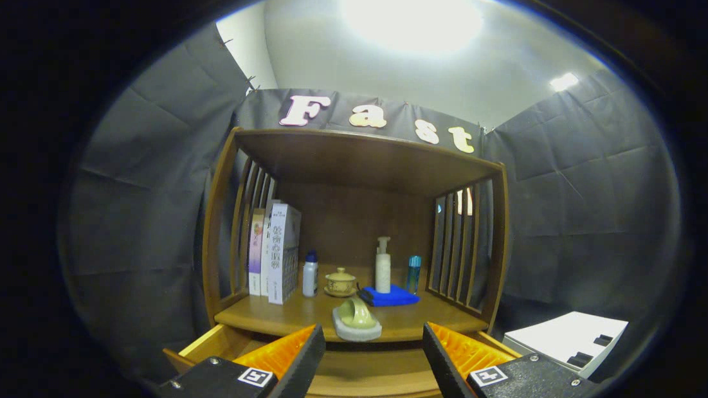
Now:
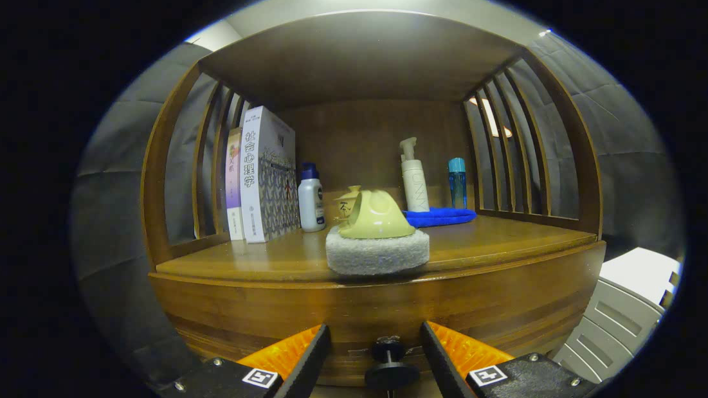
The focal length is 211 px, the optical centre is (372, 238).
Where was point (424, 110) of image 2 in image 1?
[402, 203]
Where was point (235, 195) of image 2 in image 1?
[257, 264]
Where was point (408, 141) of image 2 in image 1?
[383, 238]
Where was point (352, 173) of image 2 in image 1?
[339, 250]
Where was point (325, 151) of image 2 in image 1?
[320, 227]
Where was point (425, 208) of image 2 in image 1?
[387, 289]
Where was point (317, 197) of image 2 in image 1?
[316, 275]
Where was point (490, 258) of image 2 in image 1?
[410, 336]
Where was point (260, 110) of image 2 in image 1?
[285, 208]
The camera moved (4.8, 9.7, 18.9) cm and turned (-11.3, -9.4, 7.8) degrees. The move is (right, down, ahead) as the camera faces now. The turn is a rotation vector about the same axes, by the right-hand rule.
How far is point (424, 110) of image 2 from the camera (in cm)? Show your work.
In image 1: (402, 203)
Lens distortion: too large to triangulate
Depth by eye ≈ 44.0 cm
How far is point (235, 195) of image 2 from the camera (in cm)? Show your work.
In image 1: (257, 264)
Lens distortion: too large to triangulate
Depth by eye ≈ 30.4 cm
